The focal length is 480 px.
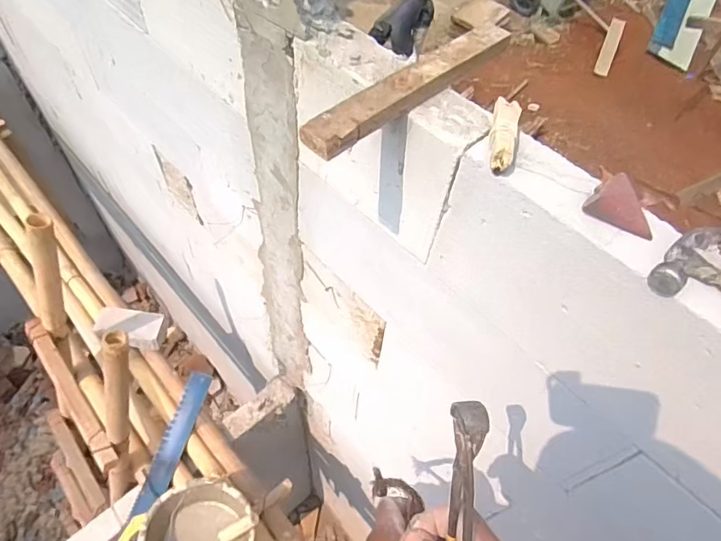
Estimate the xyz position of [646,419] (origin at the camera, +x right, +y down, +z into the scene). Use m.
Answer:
(0.290, 0.151, 0.488)

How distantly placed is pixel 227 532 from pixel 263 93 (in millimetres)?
1018

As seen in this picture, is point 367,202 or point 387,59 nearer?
point 387,59

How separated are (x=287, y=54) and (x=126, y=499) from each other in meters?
1.31

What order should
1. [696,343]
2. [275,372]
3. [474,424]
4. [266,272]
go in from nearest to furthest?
[474,424]
[696,343]
[266,272]
[275,372]

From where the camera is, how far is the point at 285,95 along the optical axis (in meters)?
0.67

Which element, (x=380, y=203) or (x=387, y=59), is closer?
(x=387, y=59)

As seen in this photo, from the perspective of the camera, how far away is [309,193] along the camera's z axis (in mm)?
788

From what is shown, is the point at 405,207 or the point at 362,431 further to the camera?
the point at 362,431

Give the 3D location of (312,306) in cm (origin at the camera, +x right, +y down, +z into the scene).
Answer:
(-10.8, 8.1, 108.8)

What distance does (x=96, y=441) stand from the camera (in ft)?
3.96

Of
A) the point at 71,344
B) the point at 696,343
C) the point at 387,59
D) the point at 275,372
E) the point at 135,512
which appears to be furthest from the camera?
the point at 275,372

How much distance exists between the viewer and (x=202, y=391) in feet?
4.95

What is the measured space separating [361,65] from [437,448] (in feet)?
2.56

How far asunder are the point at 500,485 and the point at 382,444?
53.7cm

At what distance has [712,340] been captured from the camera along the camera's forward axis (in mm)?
384

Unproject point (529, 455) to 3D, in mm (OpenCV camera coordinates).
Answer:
(245, 269, 698)

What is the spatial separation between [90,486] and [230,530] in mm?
649

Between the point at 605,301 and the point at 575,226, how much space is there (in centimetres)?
7.7

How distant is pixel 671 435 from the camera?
47.4 centimetres

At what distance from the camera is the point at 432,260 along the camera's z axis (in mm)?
614

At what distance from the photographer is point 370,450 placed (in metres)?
1.43

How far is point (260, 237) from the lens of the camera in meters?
1.09
